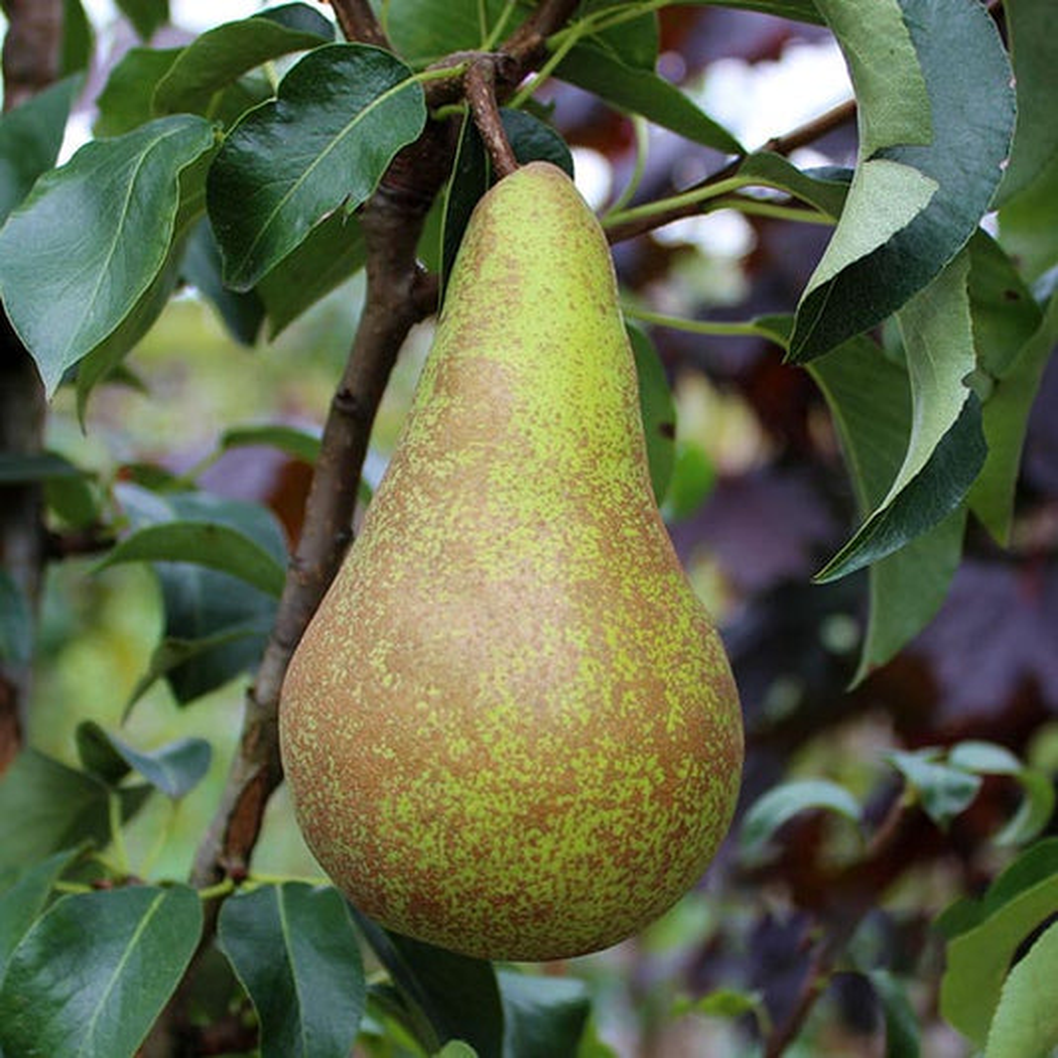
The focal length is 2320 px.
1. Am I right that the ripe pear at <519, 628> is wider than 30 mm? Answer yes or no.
yes
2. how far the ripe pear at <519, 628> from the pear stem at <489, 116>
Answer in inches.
About 3.1 in, straight-line.
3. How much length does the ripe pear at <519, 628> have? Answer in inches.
4.4 in.
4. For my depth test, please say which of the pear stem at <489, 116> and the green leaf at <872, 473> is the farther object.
The green leaf is deeper.
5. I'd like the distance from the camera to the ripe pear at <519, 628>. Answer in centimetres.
Estimated at 32.0 cm.
